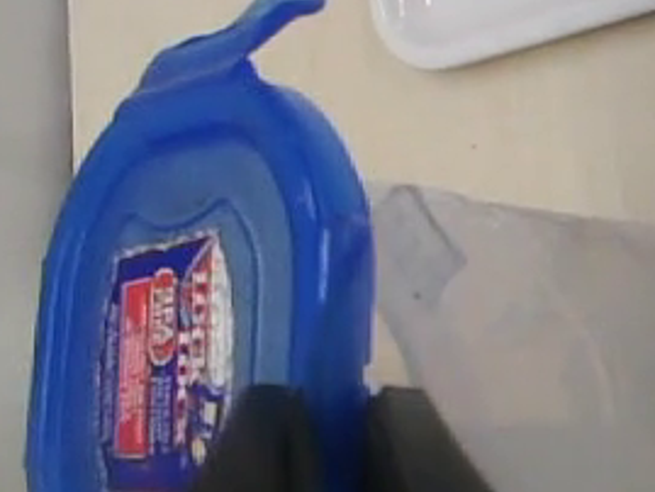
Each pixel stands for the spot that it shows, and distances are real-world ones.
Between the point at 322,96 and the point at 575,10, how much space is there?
0.117 metres

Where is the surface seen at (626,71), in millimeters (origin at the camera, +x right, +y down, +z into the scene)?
(83, -48, 330)

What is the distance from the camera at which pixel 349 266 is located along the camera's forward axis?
0.138 metres

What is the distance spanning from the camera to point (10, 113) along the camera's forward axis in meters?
0.548

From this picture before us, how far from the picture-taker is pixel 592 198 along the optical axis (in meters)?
0.336

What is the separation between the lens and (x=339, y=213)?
14.1 centimetres

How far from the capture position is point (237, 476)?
0.099m

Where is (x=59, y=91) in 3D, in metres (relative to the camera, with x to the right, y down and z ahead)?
(-0.126, -0.073, 0.566)

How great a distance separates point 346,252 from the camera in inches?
5.45

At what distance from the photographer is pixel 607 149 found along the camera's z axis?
334mm

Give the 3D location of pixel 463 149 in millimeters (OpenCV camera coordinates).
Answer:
(43, -30, 374)

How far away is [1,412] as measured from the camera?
525 millimetres

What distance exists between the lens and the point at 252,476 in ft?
0.324
